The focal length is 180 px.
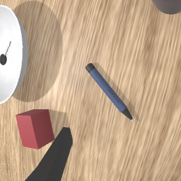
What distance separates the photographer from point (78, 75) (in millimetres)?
281

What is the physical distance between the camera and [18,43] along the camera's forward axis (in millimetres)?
329

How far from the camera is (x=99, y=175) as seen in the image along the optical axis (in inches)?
11.63

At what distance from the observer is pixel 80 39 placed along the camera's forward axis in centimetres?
27.1

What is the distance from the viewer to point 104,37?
25.3 cm

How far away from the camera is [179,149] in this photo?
0.23 m

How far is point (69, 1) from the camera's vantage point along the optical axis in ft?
0.89

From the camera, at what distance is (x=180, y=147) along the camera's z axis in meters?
0.23

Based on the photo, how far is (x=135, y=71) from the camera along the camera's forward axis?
9.45 inches
